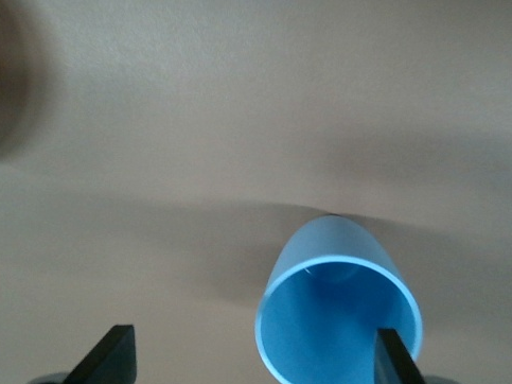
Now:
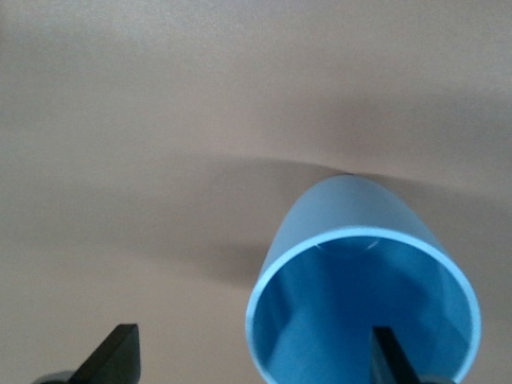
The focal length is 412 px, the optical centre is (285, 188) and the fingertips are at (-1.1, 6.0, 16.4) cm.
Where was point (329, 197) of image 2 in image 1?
[319, 232]
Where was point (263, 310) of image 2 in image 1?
[268, 313]
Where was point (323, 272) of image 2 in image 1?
[311, 290]
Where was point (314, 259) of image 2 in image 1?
[305, 280]
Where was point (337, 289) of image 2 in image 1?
[323, 305]
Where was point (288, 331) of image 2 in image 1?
[285, 335]
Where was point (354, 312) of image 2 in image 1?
[336, 323]
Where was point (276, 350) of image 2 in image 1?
[276, 347]
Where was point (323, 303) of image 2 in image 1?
[312, 316]
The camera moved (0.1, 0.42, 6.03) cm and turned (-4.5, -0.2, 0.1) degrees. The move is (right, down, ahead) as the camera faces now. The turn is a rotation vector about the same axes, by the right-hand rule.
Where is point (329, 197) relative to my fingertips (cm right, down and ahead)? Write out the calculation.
In image 1: (319, 232)
Lens distortion: small, but there's too little parallax to triangulate reliably
Estimated depth ≈ 18.0 cm
Right of the camera = (x - centre x) × depth / focal length = (329 - 285) × 18.0 / 412 = 1.9 cm
Down from the camera = (y - centre y) × depth / focal length = (197 - 188) × 18.0 / 412 = 0.4 cm
Offset = (right, down, depth) - fingertips = (1.9, 0.4, 18.0) - (-1.1, 6.0, 16.4) = (3.0, -5.6, 1.6) cm
Between the fingers? no
